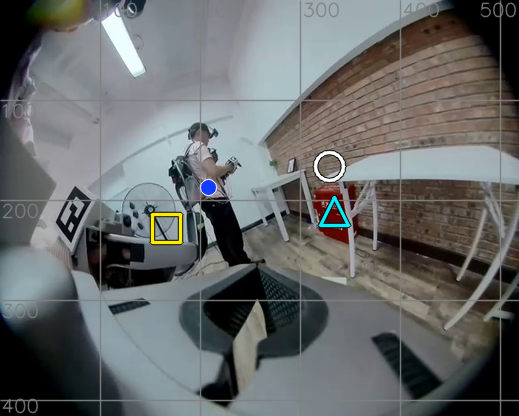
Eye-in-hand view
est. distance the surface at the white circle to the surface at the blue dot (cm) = 116
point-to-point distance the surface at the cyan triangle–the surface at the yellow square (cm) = 220
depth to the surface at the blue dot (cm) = 95
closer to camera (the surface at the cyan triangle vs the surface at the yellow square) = surface at the cyan triangle
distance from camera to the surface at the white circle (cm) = 109
